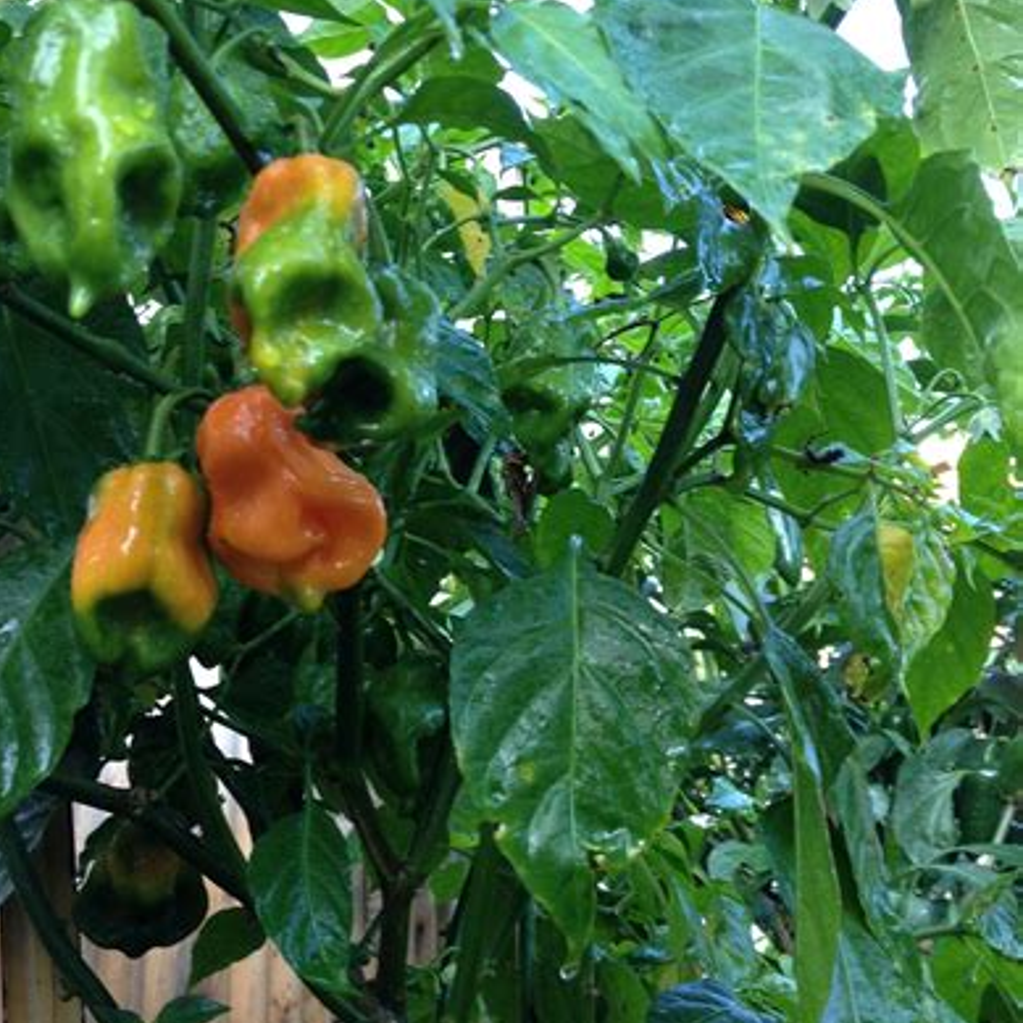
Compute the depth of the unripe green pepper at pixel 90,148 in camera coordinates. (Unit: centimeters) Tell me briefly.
The camera is 59.6 centimeters from the unripe green pepper at pixel 90,148.
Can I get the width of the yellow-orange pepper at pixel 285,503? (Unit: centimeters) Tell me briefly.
Approximately 3.9 centimeters.
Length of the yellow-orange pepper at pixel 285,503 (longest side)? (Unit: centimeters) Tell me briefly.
It's about 5.6 centimeters long.
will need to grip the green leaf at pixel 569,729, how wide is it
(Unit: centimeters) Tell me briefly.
Maybe 6.3 centimeters.
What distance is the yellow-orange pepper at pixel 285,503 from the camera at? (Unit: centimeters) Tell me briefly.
70.0 centimeters, roughly.
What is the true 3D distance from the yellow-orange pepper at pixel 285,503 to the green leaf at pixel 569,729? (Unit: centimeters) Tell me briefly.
Just about 10.6 centimeters.
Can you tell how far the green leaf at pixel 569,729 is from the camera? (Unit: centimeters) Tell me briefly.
It's 75.1 centimeters away.
